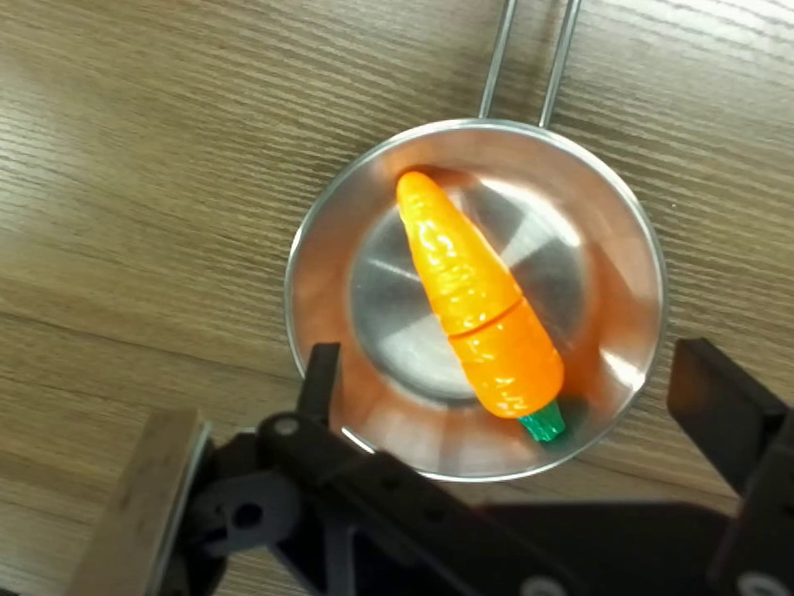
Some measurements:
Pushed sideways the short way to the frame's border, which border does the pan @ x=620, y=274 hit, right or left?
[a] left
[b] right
[b]
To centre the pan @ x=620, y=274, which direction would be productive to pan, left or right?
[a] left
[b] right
[b]
